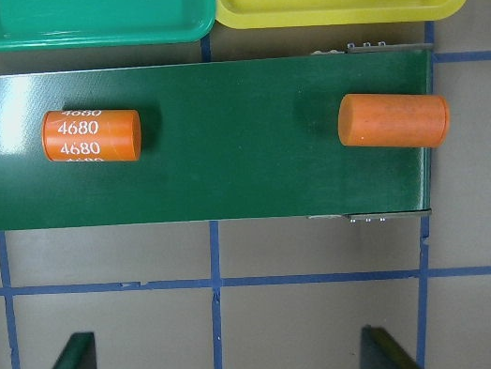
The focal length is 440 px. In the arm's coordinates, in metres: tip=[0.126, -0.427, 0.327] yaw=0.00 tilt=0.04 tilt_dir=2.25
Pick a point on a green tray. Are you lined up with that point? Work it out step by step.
Green tray: pixel (242, 144)
Where the gripper would land: (213, 220)
Error right in the image ≈ 0.029 m
Error up in the image ≈ 0.073 m
Image right, in the arm's axes = (cos(yaw), sin(yaw)) = (cos(0.00), sin(0.00)) = (1.000, 0.000)
Image up, in the arm's axes = (-sin(yaw), cos(yaw)) = (0.000, 1.000)
Move = error right × image right + error up × image up = 0.029 × (1.000, 0.000) + 0.073 × (0.000, 1.000) = (0.029, 0.073) m
Target = tip + move = (0.126, -0.427) + (0.029, 0.073) = (0.155, -0.354) m
Length of the move = √(0.029² + 0.073²) = 0.079 m
Lined up (within 0.02 m)? 0.079 ≥ 0.02, so no
